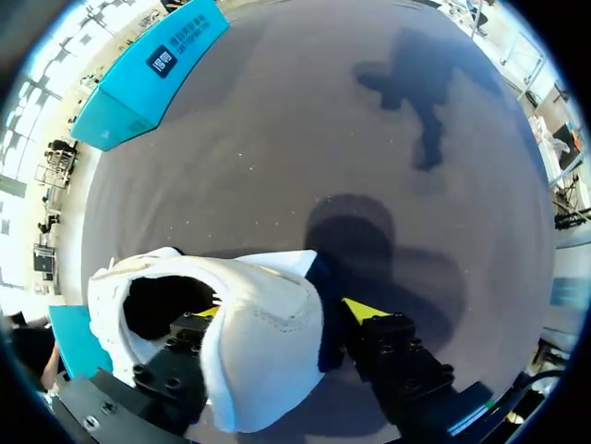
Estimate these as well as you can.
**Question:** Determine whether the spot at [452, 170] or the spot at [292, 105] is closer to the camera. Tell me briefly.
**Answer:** Pretty sure it's the spot at [452, 170].

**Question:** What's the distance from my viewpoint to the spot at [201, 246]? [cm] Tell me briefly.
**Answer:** Roughly 17.5 cm from the viewpoint.

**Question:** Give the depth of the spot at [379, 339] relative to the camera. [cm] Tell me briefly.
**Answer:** Depth: 6.3 cm.

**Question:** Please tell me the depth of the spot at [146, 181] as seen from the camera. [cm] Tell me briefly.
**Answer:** 21.6 cm from the camera.

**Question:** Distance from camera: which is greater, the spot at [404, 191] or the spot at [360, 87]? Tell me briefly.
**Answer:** The spot at [360, 87], it's more distant.

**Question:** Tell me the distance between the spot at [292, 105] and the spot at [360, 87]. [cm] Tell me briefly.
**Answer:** My estimate is 8.0 cm.

